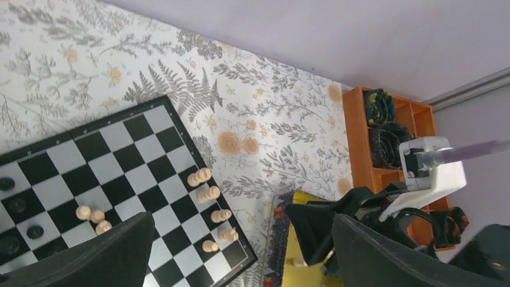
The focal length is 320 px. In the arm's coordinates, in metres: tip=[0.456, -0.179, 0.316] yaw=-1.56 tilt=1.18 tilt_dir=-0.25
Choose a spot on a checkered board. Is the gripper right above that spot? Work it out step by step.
Checkered board: at (114, 166)
Going straight down, the gripper lands at: (121, 242)
Gap right in the image ≈ -0.020 m
Gap up in the image ≈ 0.092 m
Image right, in the arm's axes = (cos(yaw), sin(yaw)) = (cos(-1.56), sin(-1.56)) = (0.011, -1.000)
Image up, in the arm's axes = (-sin(yaw), cos(yaw)) = (1.000, 0.011)
Move = gap right × image right + gap up × image up = -0.020 × (0.011, -1.000) + 0.092 × (1.000, 0.011) = (0.092, 0.021) m
Target = tip + move = (0.456, -0.179) + (0.092, 0.021) = (0.548, -0.158) m
Length of the move = √(0.092² + 0.021²) = 0.094 m
Lined up (within 0.02 m)? 0.094 ≥ 0.02, so no
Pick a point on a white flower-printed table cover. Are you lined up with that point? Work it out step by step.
White flower-printed table cover: at (49, 62)
Going straight down, the gripper lands at: (121, 242)
Gap right in the image ≈ -0.109 m
Gap up in the image ≈ 0.222 m
Image right, in the arm's axes = (cos(yaw), sin(yaw)) = (cos(-1.56), sin(-1.56)) = (0.011, -1.000)
Image up, in the arm's axes = (-sin(yaw), cos(yaw)) = (1.000, 0.011)
Move = gap right × image right + gap up × image up = -0.109 × (0.011, -1.000) + 0.222 × (1.000, 0.011) = (0.221, 0.111) m
Target = tip + move = (0.456, -0.179) + (0.221, 0.111) = (0.677, -0.068) m
Length of the move = √(0.221² + 0.111²) = 0.247 m
Lined up (within 0.02 m)? 0.247 ≥ 0.02, so no
